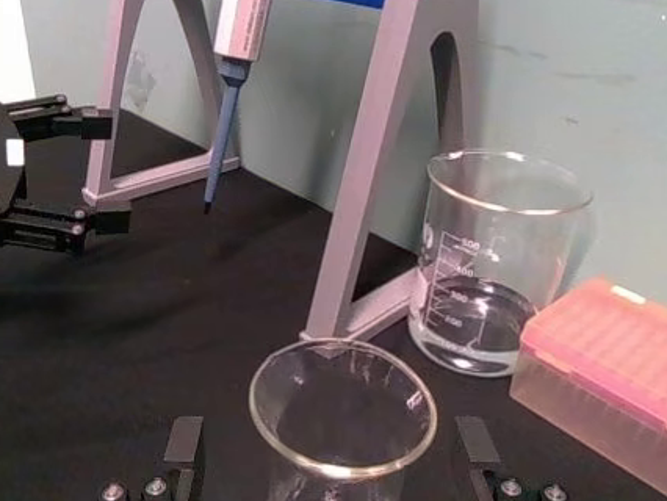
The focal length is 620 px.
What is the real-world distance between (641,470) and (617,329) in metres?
0.075

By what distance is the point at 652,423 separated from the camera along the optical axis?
0.314 meters

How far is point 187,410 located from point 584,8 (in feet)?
1.072

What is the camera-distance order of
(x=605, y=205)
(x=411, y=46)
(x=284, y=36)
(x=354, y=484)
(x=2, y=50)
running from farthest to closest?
(x=2, y=50) → (x=284, y=36) → (x=605, y=205) → (x=411, y=46) → (x=354, y=484)

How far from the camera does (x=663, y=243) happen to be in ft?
1.244

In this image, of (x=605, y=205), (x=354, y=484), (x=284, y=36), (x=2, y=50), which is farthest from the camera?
(x=2, y=50)

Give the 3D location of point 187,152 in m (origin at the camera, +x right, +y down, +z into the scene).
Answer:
(-0.165, -0.110, 0.683)

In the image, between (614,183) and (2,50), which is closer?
(614,183)

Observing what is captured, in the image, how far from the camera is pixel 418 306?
394 mm

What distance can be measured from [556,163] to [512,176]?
3.4cm

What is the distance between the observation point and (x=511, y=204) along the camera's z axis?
1.322ft

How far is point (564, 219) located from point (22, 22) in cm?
93.3

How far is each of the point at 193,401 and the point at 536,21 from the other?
31.1 cm

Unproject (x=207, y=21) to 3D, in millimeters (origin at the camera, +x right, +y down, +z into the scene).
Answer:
(-121, -220, 579)

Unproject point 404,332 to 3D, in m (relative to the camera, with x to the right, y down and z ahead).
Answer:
(0.047, 0.055, 0.420)

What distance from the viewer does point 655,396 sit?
0.312 m

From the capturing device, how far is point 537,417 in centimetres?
36.1

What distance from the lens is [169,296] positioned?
43.2cm

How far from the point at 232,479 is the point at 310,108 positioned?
35.1 cm

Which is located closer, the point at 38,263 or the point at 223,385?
the point at 223,385

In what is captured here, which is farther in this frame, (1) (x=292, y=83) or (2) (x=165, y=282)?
(1) (x=292, y=83)

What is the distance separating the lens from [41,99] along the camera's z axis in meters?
0.351

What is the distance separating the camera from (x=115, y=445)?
31.4 centimetres
